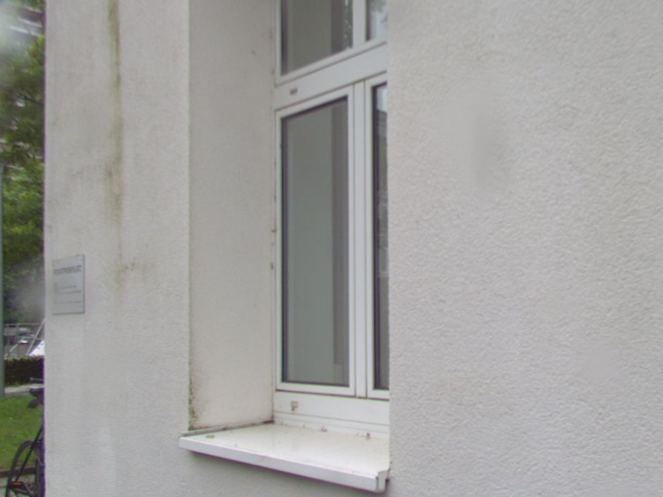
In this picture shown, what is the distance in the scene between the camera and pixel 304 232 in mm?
3265

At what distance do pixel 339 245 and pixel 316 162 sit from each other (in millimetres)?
390

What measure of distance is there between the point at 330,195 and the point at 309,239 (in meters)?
0.43

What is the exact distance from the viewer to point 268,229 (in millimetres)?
3208

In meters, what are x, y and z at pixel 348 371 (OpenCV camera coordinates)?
(0.09, 0.58, 3.55)

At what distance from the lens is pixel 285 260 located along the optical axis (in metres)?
3.18

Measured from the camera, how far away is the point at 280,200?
3220 millimetres

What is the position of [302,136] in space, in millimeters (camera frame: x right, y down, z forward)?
(-114, -477, 3377)

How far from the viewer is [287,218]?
322 centimetres

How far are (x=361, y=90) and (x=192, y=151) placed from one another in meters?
1.22

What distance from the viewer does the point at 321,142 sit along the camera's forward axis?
360cm

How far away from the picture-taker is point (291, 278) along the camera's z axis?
323cm

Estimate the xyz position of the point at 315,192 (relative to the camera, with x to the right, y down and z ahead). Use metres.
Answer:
(-0.06, -0.25, 3.45)

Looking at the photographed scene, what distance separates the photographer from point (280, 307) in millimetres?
3194

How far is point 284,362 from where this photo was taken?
3.16 meters

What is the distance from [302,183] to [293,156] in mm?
128

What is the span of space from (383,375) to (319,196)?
2.81 ft
